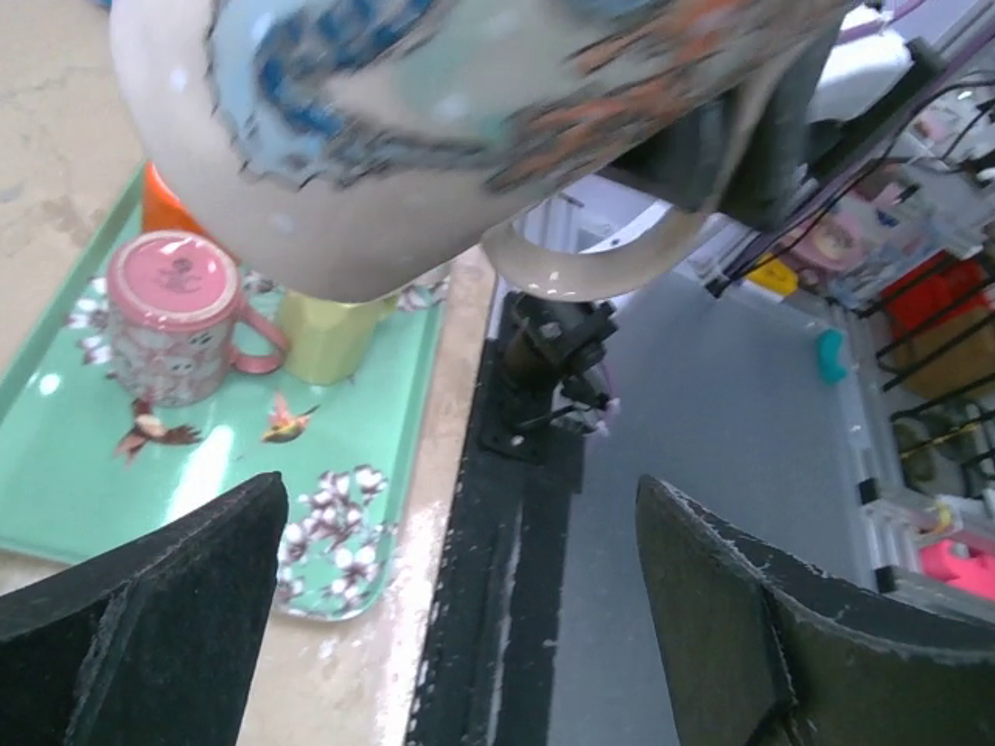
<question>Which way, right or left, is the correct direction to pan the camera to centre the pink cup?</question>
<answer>Left</answer>
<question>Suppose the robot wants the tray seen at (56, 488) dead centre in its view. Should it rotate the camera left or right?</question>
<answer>Left</answer>
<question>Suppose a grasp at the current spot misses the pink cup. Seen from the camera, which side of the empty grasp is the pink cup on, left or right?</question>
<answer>Left</answer>
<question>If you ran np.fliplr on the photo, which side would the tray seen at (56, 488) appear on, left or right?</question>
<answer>Right</answer>
